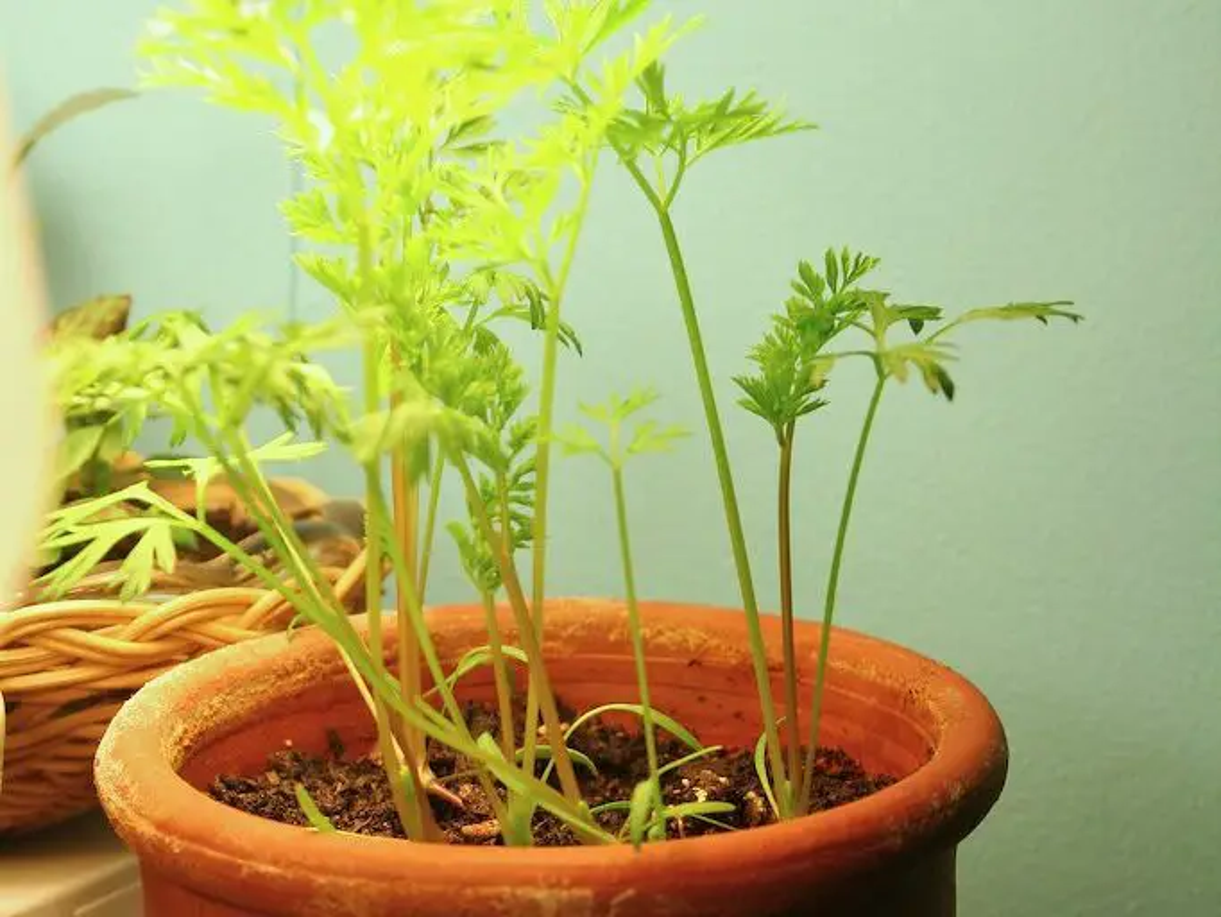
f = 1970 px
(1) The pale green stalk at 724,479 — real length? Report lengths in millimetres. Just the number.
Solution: 114
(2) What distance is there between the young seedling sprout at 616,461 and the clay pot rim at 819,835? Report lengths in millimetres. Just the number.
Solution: 69
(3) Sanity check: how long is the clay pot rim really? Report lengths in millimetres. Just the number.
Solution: 147
